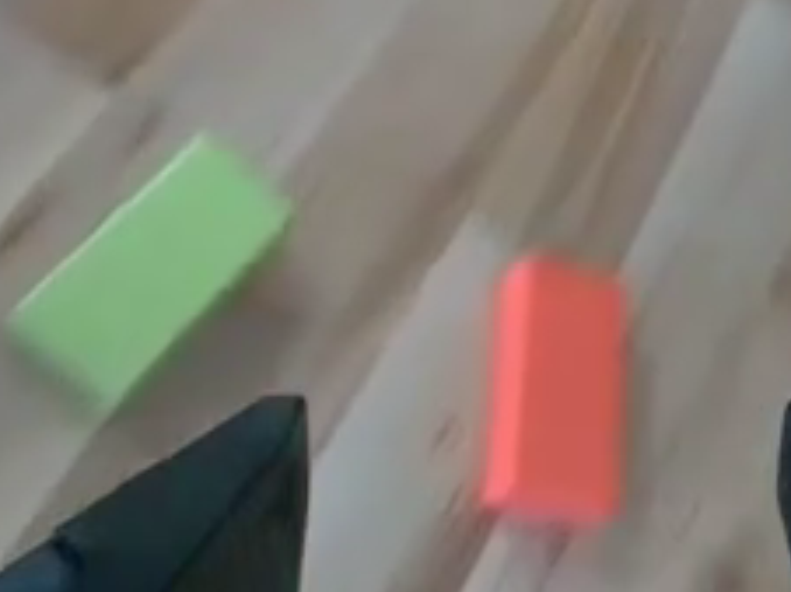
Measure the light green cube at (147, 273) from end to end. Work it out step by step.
Physical span ≈ 6.3 cm
Opposite edges: (53, 368), (253, 168)
Span in pixels = √((253 − 53)² + (368 − 168)²) = 283 px
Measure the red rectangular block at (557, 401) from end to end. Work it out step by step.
Physical span ≈ 6.3 cm
Opposite edges: (549, 519), (567, 264)
Span in pixels = √((567 − 549)² + (519 − 264)²) = 256 px
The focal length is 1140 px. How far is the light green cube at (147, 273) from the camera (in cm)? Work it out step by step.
Distance from the camera = focal length × physical span ÷ span in pixels = 1140 × 6.3 ÷ 283 = 25.4 cm
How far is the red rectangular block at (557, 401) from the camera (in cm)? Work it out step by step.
Distance from the camera = focal length × physical span ÷ span in pixels = 1140 × 6.3 ÷ 256 = 28.1 cm
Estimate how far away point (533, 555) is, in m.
0.267
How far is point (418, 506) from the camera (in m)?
0.261
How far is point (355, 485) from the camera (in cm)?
25.7
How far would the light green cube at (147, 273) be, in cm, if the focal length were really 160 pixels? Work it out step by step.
Distance from the camera = focal length × physical span ÷ span in pixels = 160 × 6.3 ÷ 283 = 3.6 cm
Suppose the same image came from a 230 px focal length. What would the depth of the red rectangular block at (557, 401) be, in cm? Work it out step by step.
Distance from the camera = focal length × physical span ÷ span in pixels = 230 × 6.3 ÷ 256 = 5.7 cm
